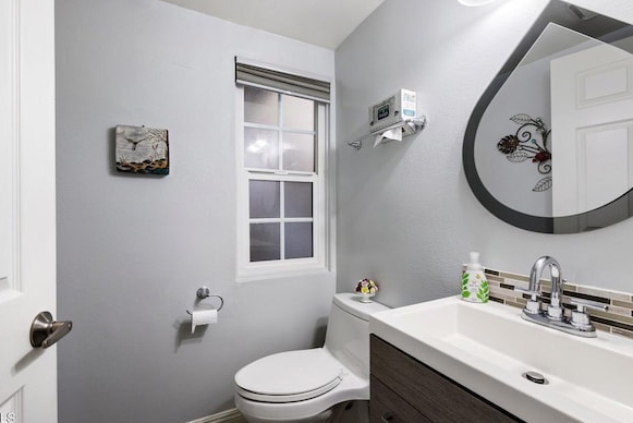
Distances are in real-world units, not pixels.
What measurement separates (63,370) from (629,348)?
2.13m

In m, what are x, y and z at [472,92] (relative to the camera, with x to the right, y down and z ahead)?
(0.62, -0.48, 1.14)

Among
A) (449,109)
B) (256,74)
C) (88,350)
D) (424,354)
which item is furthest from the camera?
(256,74)

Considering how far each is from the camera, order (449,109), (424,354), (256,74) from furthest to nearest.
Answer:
1. (256,74)
2. (449,109)
3. (424,354)

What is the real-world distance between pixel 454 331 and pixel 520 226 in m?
0.44

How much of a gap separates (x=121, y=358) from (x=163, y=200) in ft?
2.77

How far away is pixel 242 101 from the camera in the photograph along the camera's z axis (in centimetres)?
183

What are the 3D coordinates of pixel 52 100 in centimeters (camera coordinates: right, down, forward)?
(-62, -26, 68)

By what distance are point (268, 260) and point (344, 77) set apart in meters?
1.34

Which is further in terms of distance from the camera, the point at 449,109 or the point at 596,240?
the point at 449,109

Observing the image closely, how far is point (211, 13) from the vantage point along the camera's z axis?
1656 mm

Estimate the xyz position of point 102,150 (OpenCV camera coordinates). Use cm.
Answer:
(-109, -31, 146)

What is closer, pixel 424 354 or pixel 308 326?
pixel 424 354

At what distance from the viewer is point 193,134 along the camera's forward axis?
1.64 m

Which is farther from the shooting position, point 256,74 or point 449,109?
point 256,74

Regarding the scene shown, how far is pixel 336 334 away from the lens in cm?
162

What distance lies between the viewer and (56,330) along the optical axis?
0.63m

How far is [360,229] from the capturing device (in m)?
1.79

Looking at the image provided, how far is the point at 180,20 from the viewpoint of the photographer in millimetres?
1609

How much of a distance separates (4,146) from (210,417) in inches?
68.1

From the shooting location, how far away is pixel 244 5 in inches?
62.6

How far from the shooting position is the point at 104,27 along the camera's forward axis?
1.45 metres

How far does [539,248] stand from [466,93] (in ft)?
2.12
